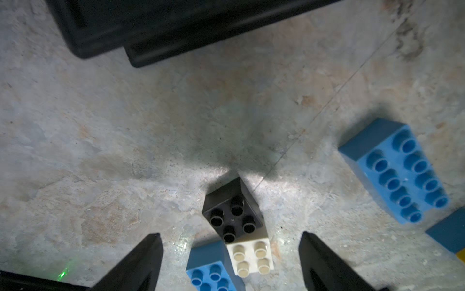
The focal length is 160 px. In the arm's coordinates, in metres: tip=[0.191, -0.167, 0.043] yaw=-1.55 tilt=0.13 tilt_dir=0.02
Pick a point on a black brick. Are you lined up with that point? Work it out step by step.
Black brick: pixel (232, 217)
Where the gripper would land: (229, 218)
Offset right in the picture ≈ 0.002 m
Offset up in the picture ≈ 0.001 m
Picture right, in the arm's axes = (cos(yaw), sin(yaw)) = (cos(-1.55), sin(-1.55)) = (0.021, -1.000)
Picture up, in the arm's axes = (-sin(yaw), cos(yaw)) = (1.000, 0.021)
Move = offset right × picture right + offset up × picture up = 0.002 × (0.021, -1.000) + 0.001 × (1.000, 0.021) = (0.001, -0.002) m
Goal = tip + move = (0.191, -0.167) + (0.001, -0.002) = (0.192, -0.169) m
Length of the move = √(0.001² + (-0.002)²) = 0.002 m
Lined up (within 0.02 m)? 0.002 < 0.02, so yes
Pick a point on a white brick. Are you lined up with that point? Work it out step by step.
White brick: pixel (251, 259)
Where the gripper would land: (229, 218)
Offset right in the picture ≈ 0.016 m
Offset up in the picture ≈ -0.036 m
Picture right, in the arm's axes = (cos(yaw), sin(yaw)) = (cos(-1.55), sin(-1.55)) = (0.021, -1.000)
Picture up, in the arm's axes = (-sin(yaw), cos(yaw)) = (1.000, 0.021)
Move = offset right × picture right + offset up × picture up = 0.016 × (0.021, -1.000) + (-0.036) × (1.000, 0.021) = (-0.036, -0.017) m
Goal = tip + move = (0.191, -0.167) + (-0.036, -0.017) = (0.155, -0.184) m
Length of the move = √((-0.036)² + (-0.017)²) = 0.040 m
Lined up (within 0.02 m)? 0.040 ≥ 0.02, so no
